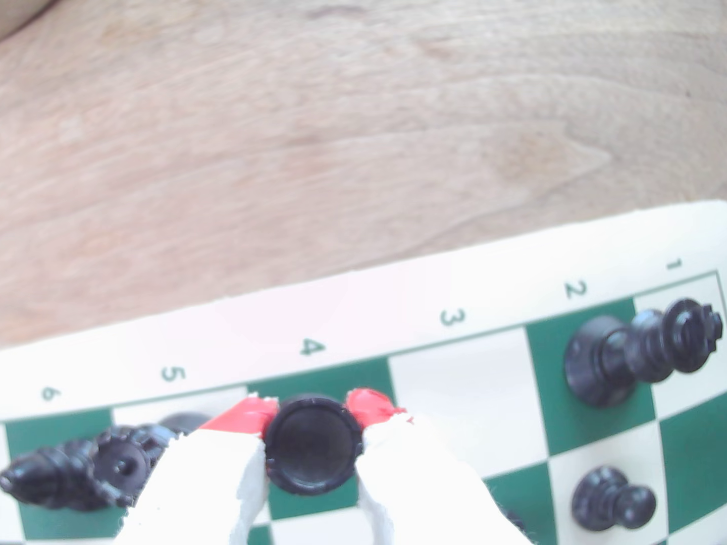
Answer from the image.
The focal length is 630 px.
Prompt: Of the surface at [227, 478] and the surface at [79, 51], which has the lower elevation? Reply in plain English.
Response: The one that's lower is the surface at [79, 51].

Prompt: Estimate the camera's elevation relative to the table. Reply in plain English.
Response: The camera is 0.161 m above the table.

